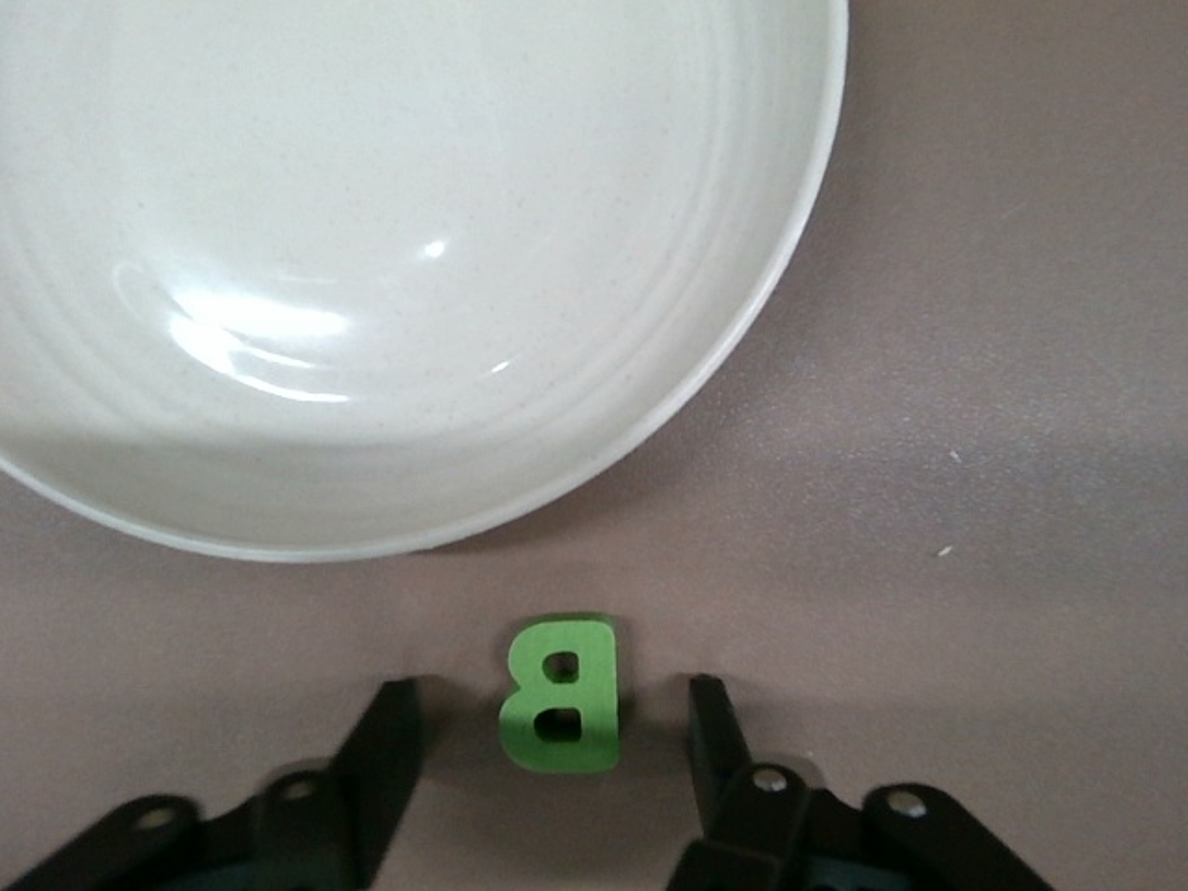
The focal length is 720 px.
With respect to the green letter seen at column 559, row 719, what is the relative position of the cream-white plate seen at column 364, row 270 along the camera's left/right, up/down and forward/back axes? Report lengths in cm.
left 4.2, up 9.7, forward 0.1
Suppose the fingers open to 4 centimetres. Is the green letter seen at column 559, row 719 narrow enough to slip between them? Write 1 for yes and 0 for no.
1
